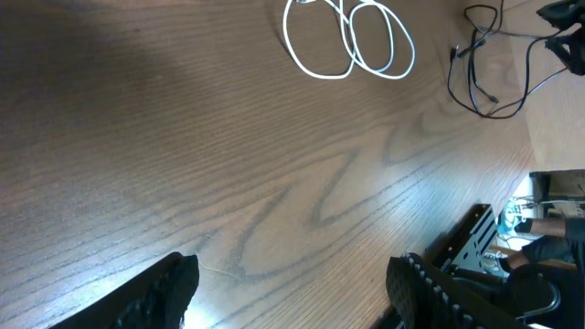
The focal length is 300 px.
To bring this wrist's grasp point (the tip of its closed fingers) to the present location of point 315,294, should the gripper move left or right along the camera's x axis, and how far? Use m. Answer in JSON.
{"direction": "right", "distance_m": 0.022}

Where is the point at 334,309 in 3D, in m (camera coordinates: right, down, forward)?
(0.042, 0.155, 0.317)

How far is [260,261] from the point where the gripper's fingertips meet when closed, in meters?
0.182

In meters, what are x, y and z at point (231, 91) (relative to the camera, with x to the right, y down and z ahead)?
(-0.055, -0.064, 0.261)

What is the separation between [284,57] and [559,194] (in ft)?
14.186

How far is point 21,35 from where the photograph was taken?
7.01 inches

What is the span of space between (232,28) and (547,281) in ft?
1.332

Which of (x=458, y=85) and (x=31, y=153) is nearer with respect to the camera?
(x=31, y=153)

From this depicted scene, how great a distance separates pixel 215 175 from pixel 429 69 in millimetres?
393

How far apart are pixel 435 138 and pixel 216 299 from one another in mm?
397

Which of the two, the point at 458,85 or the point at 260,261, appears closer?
the point at 260,261

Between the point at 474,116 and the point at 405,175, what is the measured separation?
268mm

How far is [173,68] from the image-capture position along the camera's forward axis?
0.759ft

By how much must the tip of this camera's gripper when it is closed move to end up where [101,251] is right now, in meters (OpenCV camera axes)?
(-0.128, 0.024, 0.100)

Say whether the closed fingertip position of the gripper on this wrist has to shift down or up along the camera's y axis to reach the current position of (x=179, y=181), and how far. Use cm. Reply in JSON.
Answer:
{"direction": "up", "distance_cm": 2.1}

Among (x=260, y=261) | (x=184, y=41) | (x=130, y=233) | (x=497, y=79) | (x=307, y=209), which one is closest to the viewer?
(x=130, y=233)

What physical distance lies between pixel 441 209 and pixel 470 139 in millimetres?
169

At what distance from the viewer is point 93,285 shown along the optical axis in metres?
0.192

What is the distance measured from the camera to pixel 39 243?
17.7cm

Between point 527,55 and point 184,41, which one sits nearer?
point 184,41

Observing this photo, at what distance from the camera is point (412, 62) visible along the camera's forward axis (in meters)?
0.441

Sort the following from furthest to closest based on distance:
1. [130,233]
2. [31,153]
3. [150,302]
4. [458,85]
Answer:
[458,85] → [130,233] → [31,153] → [150,302]

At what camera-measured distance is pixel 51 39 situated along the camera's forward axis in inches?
7.34

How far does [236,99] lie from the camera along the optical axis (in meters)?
0.263

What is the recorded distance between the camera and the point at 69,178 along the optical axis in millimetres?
188

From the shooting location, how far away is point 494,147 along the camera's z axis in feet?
2.007

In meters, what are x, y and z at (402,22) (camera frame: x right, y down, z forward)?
(0.158, -0.210, 0.434)
